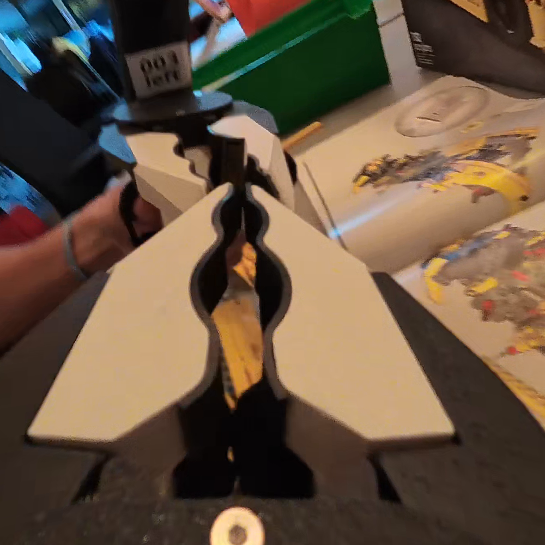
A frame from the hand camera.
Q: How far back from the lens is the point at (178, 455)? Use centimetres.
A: 7.4
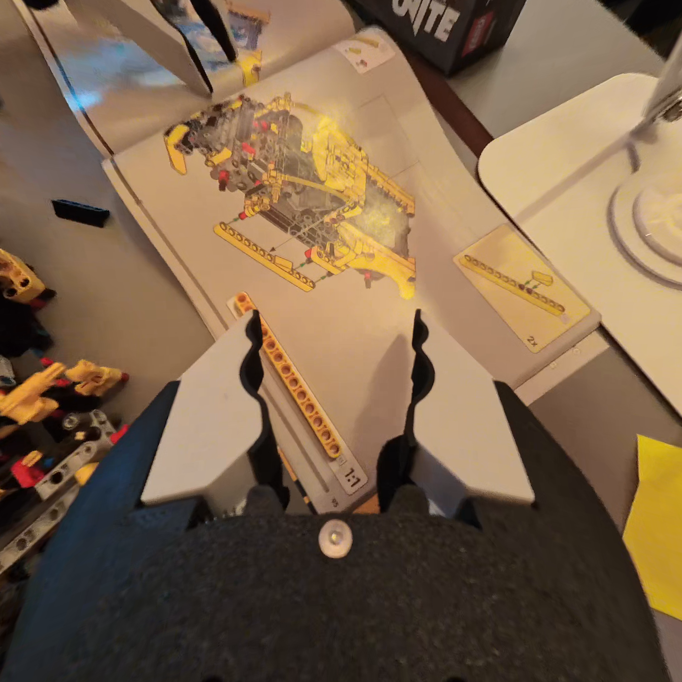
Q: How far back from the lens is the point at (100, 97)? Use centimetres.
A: 17.0
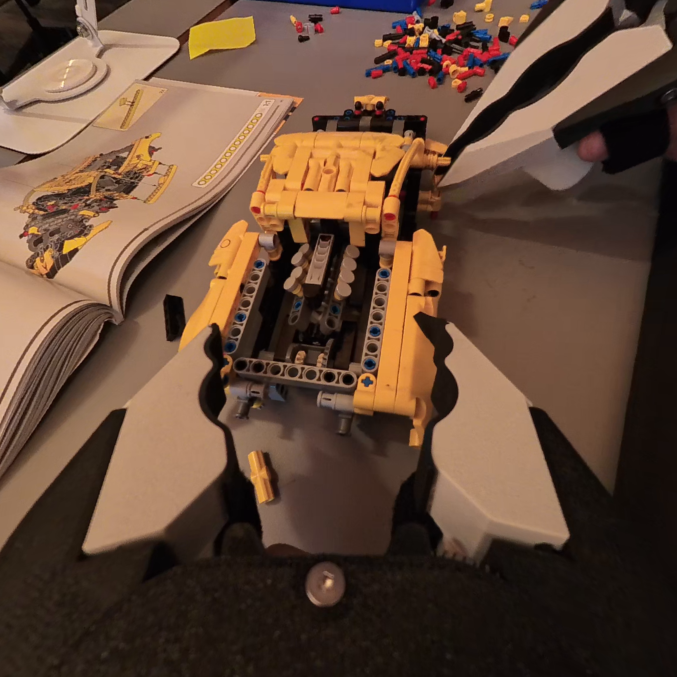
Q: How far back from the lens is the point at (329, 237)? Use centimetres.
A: 17.0
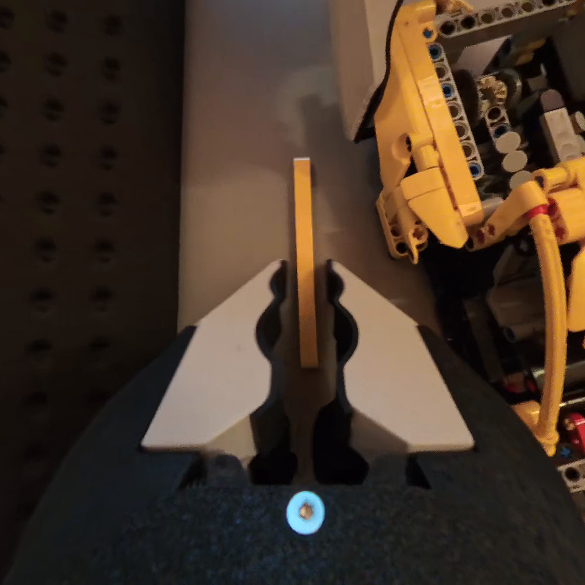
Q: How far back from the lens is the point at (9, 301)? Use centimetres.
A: 14.5
